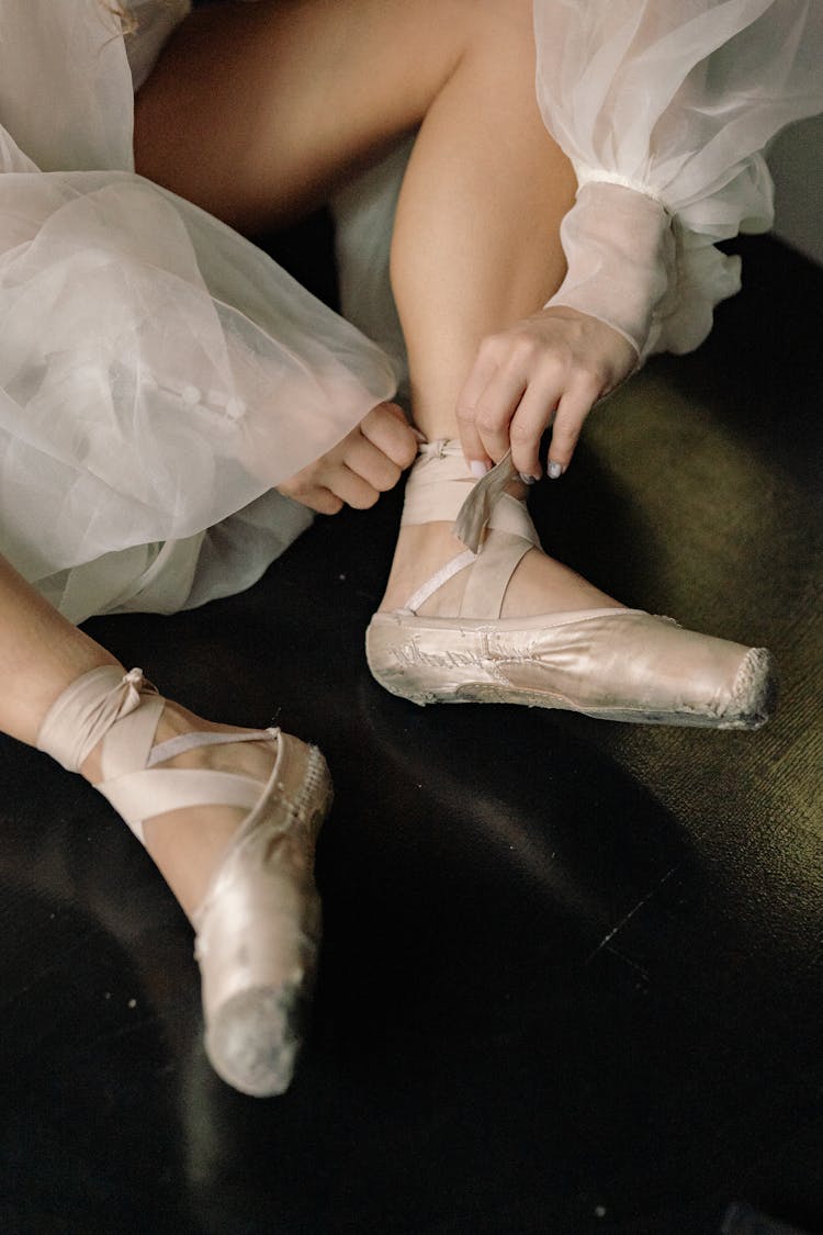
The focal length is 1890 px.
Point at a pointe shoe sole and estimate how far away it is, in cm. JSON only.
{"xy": [574, 669], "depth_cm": 110.5}
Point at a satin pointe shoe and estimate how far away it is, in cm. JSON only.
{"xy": [240, 885], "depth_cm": 99.6}
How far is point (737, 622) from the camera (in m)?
1.287
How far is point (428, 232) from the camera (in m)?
1.237
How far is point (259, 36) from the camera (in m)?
1.310
